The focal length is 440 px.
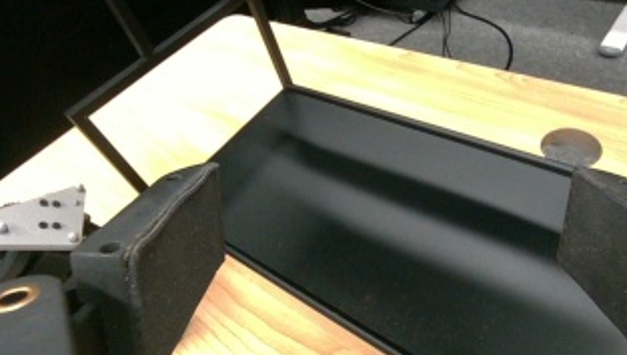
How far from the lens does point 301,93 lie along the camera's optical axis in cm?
47.4

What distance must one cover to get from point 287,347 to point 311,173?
0.494ft

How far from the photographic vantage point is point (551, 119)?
0.378m

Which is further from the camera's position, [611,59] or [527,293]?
[611,59]

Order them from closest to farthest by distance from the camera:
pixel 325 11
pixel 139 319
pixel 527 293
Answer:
1. pixel 139 319
2. pixel 527 293
3. pixel 325 11

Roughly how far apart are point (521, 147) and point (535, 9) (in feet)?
5.478

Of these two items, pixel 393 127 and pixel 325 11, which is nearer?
pixel 393 127

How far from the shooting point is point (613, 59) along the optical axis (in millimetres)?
1389

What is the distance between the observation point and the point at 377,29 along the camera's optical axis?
192.1cm

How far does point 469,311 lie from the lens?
10.90 inches

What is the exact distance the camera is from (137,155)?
0.492 meters

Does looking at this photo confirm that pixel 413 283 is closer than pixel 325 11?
Yes

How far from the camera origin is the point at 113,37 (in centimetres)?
133.7

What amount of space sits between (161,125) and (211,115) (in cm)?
6.1

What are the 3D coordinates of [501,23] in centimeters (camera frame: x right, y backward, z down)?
(77.4, -169.4, -63.4)

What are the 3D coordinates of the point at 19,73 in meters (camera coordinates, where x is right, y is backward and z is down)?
(-0.779, -1.218, -0.279)

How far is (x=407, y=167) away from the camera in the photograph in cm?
36.8

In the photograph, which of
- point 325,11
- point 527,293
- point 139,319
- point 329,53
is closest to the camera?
point 139,319

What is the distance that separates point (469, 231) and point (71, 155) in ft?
1.491

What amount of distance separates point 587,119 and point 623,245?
1.160 ft

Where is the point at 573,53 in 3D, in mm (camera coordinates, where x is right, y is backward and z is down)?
(938, -1463, -447)

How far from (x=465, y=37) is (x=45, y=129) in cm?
152.0

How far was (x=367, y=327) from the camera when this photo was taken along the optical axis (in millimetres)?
290
